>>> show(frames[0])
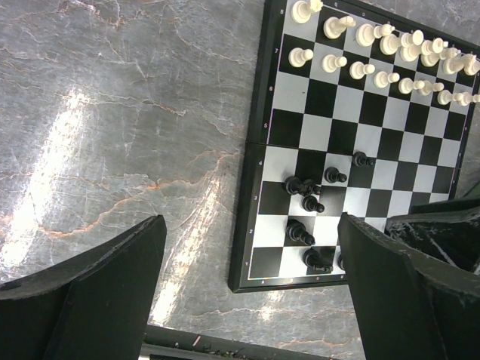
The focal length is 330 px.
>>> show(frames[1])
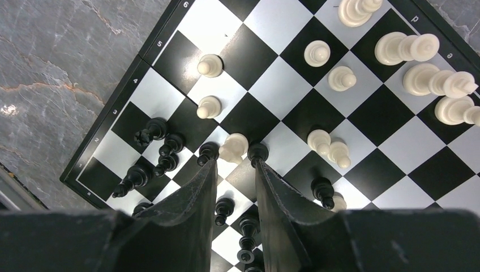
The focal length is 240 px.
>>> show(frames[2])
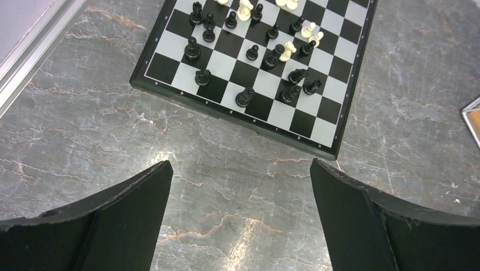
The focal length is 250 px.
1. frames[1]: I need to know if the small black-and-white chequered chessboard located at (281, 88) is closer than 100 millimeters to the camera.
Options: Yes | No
No
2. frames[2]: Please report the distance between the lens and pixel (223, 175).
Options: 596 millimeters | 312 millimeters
312 millimeters
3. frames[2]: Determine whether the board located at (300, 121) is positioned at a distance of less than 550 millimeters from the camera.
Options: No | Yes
Yes
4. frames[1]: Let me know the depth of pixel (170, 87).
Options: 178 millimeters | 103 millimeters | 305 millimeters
178 millimeters
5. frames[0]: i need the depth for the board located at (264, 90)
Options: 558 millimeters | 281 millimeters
281 millimeters
